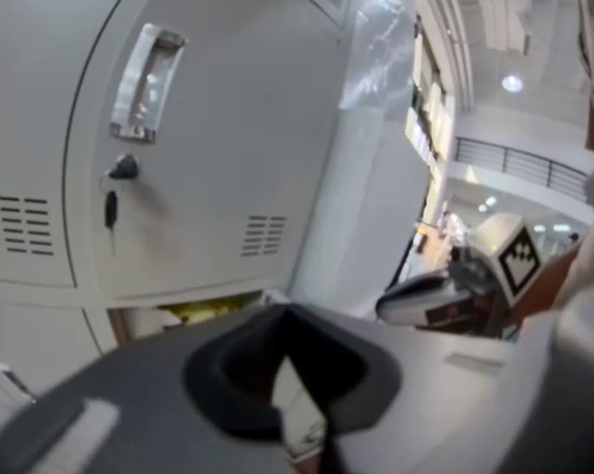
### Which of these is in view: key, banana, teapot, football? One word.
Key

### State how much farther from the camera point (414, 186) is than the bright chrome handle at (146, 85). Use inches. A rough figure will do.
15 in.

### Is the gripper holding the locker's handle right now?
No, the handle is up on the door, clear of the gripper.

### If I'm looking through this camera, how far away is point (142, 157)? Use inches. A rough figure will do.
5 in.

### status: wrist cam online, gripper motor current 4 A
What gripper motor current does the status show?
4 A

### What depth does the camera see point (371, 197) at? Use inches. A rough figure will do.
12 in.

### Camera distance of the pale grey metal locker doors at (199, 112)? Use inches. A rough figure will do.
5 in.

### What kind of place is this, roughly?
Indoors, beside metal lockers

